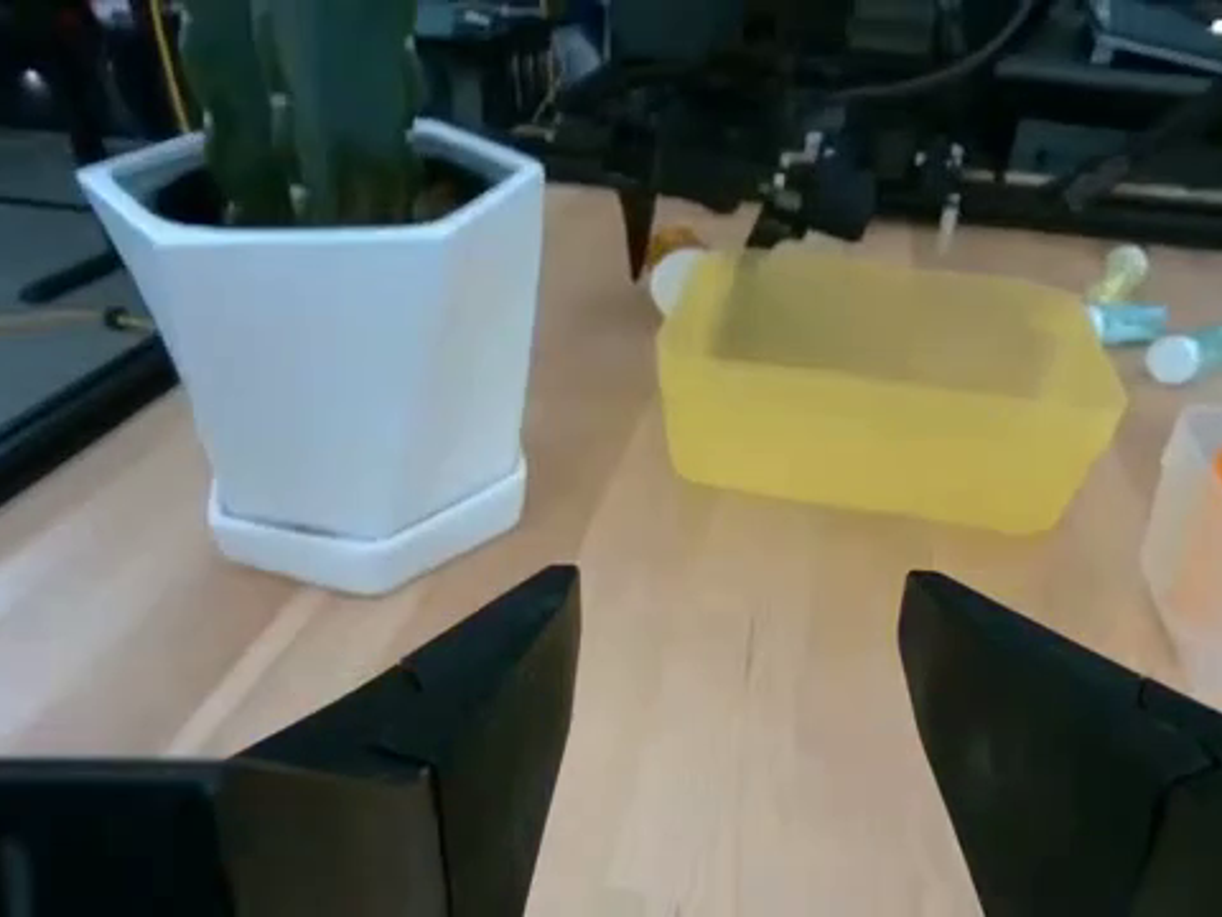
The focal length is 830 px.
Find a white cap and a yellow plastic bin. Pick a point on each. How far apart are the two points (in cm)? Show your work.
White cap: at (1174, 355), depth ≈ 45.8 cm
Yellow plastic bin: at (884, 390), depth ≈ 32.2 cm
Gap across the image ≈ 20.1 cm
Depth gap = 45.8 − 32.2 = 13.6 cm
Total distance = √(gap across the image² + depth gap²) = √(20.1² + 13.6²) = 24.3 cm
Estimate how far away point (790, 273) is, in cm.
43.3
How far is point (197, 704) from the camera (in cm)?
26.6
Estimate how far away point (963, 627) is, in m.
0.085
